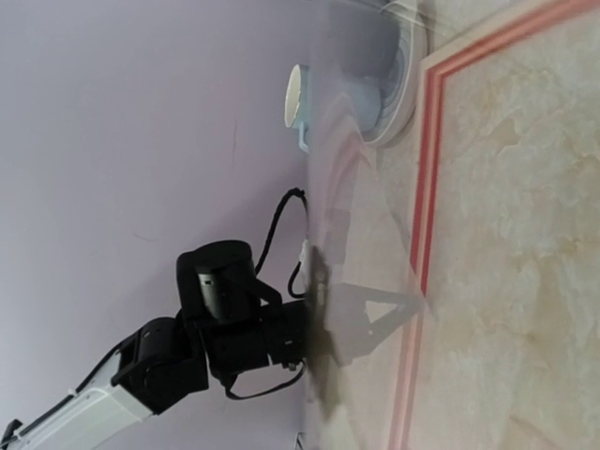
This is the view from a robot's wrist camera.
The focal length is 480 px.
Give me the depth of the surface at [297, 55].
around 702 mm
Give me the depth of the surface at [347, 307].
around 453 mm
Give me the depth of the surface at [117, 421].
around 427 mm
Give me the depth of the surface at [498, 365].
around 352 mm
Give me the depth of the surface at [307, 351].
around 444 mm
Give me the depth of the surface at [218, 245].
around 438 mm
